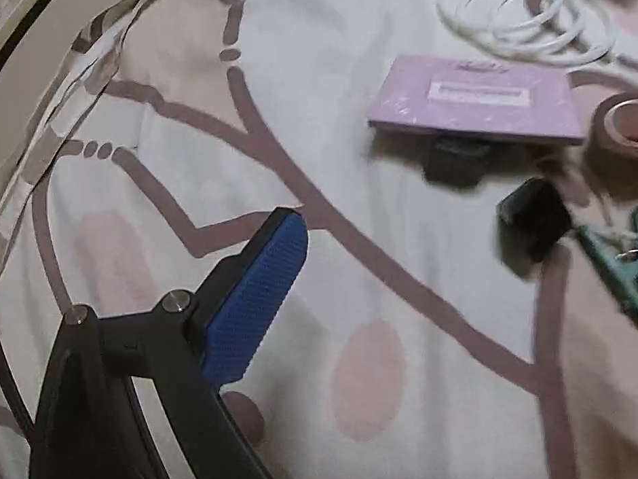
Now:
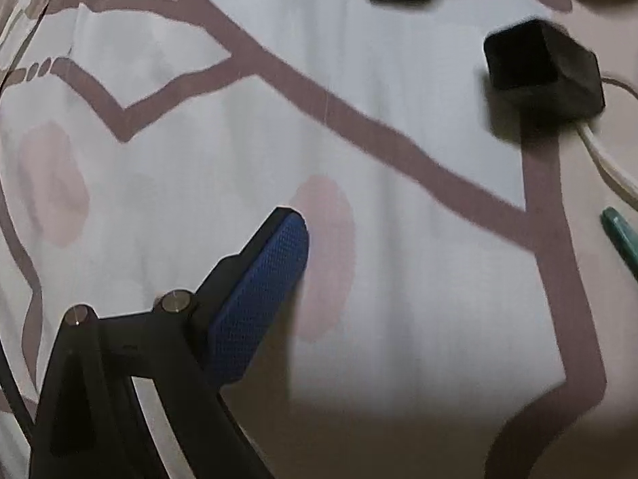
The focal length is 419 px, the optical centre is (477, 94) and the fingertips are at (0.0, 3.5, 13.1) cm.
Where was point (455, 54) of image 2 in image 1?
[493, 236]
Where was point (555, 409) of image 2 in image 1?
out of view
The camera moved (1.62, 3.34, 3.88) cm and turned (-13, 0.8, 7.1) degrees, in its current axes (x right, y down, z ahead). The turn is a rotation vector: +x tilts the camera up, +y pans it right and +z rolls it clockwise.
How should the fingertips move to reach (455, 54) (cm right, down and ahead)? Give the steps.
In image 1: (493, 236)
Lens distortion: too large to triangulate
Estimated depth ≈ 13.8 cm
Right of the camera = (x − centre x) × depth / focal length = (455 − 477) × 13.8 / 419 = -0.7 cm
Down from the camera = (y − centre y) × depth / focal length = (54 − 94) × 13.8 / 419 = -1.3 cm
Offset = (right, down, depth) − fingertips = (-0.7, -1.3, 13.8) − (0.0, 3.5, 13.1) = (-0.7, -4.8, 0.7) cm
Between the fingers? no
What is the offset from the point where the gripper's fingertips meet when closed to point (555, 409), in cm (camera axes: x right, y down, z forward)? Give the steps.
In image 1: out of view, so can't triangulate
Estimated depth ≈ 8.5 cm
Right of the camera ≈ 2.0 cm
Down from the camera ≈ 8.2 cm
Offset = (right, down, depth) − fingertips = (2.0, 8.2, 8.5) − (0.0, 3.5, 13.1) = (2.0, 4.7, -4.6) cm
Between the fingers? no
